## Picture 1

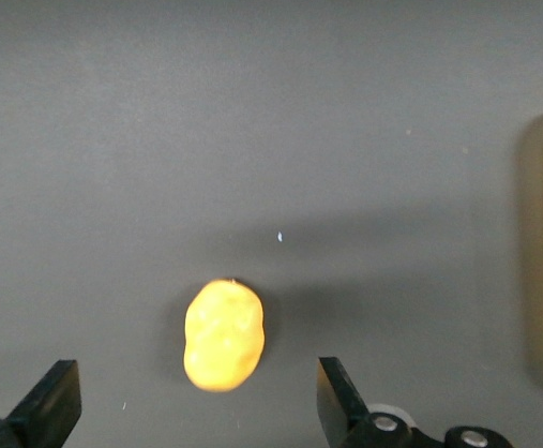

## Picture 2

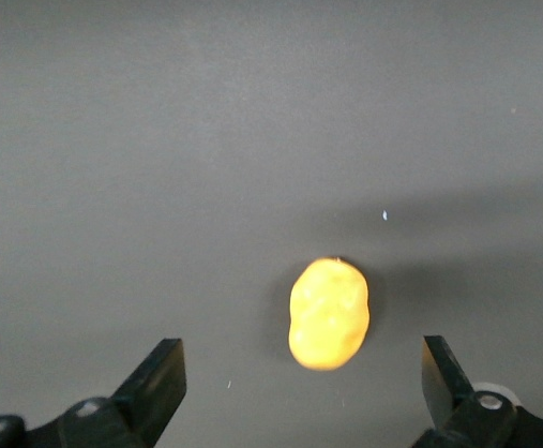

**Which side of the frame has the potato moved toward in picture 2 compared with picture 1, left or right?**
right

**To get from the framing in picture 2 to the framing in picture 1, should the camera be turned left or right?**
right

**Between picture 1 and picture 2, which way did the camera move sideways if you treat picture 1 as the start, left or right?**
left

